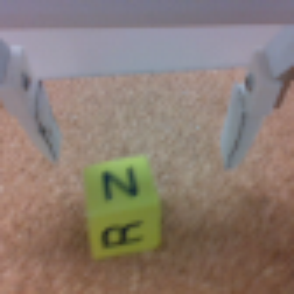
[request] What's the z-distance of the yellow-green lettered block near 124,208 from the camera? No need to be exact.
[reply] around 17 cm
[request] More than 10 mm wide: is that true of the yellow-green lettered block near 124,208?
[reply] yes
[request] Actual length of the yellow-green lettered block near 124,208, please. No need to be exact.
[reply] around 5 cm
